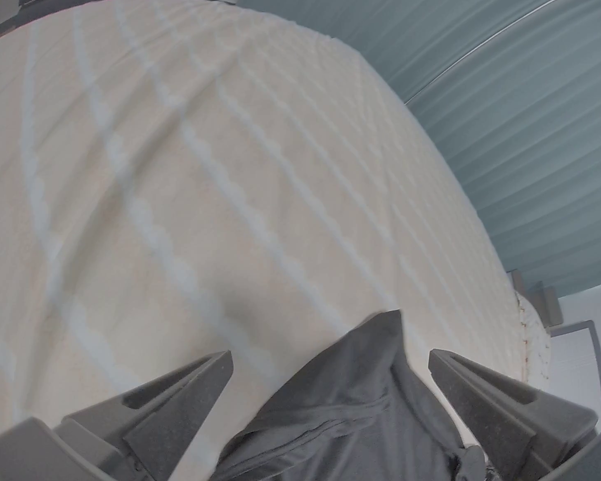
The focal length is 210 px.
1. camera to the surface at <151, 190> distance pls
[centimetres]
14.7 cm
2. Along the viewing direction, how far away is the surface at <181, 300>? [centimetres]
13.3 cm
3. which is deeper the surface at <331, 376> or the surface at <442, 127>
The surface at <442, 127>
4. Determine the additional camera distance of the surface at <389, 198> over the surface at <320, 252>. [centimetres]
11.9 cm
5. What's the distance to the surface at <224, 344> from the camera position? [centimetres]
13.5 cm
